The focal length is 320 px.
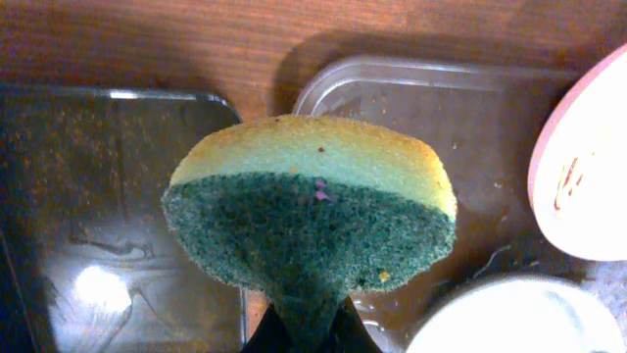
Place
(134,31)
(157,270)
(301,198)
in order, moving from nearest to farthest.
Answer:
1. (301,198)
2. (134,31)
3. (157,270)

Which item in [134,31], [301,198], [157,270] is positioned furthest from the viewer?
[157,270]

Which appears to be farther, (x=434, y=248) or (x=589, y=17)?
(x=589, y=17)

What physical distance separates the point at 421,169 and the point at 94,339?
0.317 metres

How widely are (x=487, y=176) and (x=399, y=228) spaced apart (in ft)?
0.702

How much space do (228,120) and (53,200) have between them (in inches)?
5.49

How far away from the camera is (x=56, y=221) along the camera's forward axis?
22.9 centimetres

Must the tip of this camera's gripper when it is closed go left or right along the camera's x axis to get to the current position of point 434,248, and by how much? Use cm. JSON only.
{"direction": "right", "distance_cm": 3.0}

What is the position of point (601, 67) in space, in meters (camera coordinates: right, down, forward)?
(0.187, -0.072, 0.205)

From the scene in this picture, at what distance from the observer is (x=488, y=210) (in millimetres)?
260

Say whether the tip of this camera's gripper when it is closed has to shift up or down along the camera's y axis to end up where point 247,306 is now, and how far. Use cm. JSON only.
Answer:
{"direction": "down", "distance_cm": 7.5}

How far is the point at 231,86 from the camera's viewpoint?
0.694 ft

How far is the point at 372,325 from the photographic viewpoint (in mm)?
287

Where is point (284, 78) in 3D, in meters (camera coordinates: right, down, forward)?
(-0.020, -0.066, 0.213)

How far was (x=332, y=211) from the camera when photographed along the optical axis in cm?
6.8

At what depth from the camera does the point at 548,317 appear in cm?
30.4

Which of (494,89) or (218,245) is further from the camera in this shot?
(494,89)

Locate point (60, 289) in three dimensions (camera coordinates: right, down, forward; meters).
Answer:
(-0.200, 0.089, 0.248)

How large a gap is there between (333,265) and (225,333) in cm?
24.6

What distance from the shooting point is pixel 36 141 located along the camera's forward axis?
210mm

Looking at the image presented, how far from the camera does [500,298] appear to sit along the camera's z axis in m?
0.290

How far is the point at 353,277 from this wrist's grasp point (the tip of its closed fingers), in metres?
0.022

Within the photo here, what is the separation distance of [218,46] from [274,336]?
0.190 metres

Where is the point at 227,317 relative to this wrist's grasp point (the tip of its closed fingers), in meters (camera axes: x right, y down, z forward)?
(-0.073, 0.086, 0.175)

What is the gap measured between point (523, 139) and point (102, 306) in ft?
1.179

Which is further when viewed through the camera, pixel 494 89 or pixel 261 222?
pixel 494 89

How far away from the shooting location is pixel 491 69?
0.221 meters
